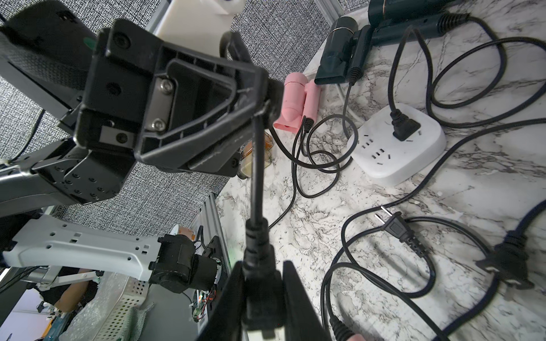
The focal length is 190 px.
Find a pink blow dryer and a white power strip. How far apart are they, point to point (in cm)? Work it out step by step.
Pink blow dryer: pixel (302, 91), depth ≈ 49.0 cm
White power strip: pixel (389, 159), depth ≈ 25.4 cm
Difference in the image plane ≈ 18.3 cm
Depth difference = 49.0 - 25.4 = 23.6 cm
Distance = √(difference in the image plane² + depth difference²) = √(18.3² + 23.6²) = 29.9 cm
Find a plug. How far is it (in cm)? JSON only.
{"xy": [395, 225], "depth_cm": 22.0}
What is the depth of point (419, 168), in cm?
24.2
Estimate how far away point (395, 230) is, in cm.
22.0
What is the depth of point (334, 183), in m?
0.332
